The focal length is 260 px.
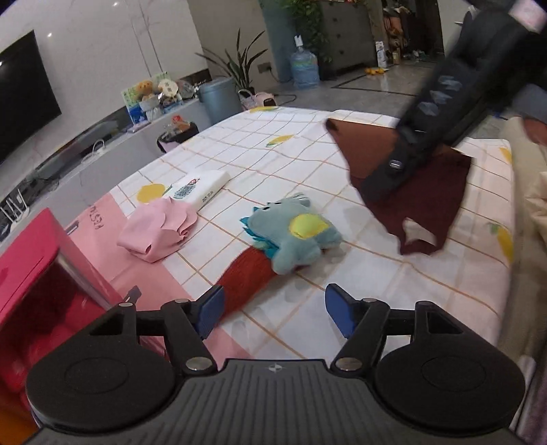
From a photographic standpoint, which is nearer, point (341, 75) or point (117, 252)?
point (117, 252)

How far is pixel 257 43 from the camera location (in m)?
1.938

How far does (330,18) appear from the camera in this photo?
201.3cm

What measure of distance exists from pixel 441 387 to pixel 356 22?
3567mm

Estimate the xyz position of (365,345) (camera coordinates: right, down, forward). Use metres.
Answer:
(0.026, 0.034, 0.066)

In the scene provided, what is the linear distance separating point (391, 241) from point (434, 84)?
4.80 inches

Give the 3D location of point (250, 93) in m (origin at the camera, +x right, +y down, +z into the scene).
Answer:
(-0.185, -1.004, 1.709)

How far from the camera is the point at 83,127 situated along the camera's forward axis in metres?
1.245

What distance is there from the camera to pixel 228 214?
0.259m

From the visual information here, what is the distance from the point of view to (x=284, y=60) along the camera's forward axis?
2.219 metres

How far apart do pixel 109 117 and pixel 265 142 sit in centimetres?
161.8

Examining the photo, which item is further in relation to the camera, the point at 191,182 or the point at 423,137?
the point at 191,182

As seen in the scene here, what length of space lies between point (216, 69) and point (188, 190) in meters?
1.991

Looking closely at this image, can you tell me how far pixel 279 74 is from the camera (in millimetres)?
2248

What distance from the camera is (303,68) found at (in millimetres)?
2133

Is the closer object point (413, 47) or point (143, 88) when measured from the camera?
point (143, 88)

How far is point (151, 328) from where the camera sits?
0.266ft
